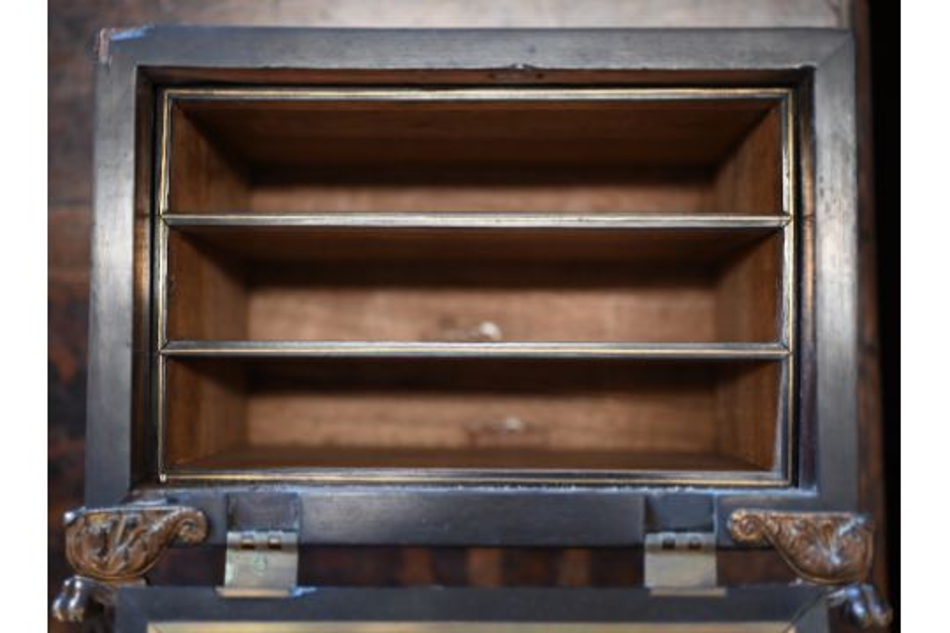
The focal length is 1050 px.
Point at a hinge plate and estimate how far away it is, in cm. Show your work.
Position in the image: (261, 563)
Opposite edges: (219, 588), (298, 538)
Size in the image = sqrt((298 - 219)^2 + (588 - 538)^2) = 93 px
Physical size ≈ 3.8 cm
Depth = focal length * physical size / size in the image = 1050 * 3.8 / 93 = 42.9 cm
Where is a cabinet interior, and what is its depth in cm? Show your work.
Position in the image: (475, 280)
Opposite edges: (159, 280), (792, 285)
Size in the image = sqrt((792 - 159)^2 + (285 - 280)^2) = 633 px
Physical size ≈ 31.4 cm
Depth = focal length * physical size / size in the image = 1050 * 31.4 / 633 = 52.1 cm
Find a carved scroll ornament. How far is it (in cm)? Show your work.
Position in the image: (118, 549)
Opposite edges: (53, 603), (194, 509)
Size in the image = sqrt((194 - 53)^2 + (603 - 509)^2) = 169 px
Physical size ≈ 6.9 cm
Depth = focal length * physical size / size in the image = 1050 * 6.9 / 169 = 42.9 cm
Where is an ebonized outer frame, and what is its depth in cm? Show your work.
Position in the image: (482, 69)
Opposite edges: (92, 259), (852, 269)
Size in the image = sqrt((852 - 92)^2 + (269 - 259)^2) = 760 px
Physical size ≈ 31.0 cm
Depth = focal length * physical size / size in the image = 1050 * 31.0 / 760 = 42.8 cm
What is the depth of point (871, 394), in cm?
50.0
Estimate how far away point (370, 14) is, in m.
0.453
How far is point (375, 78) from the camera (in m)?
0.437
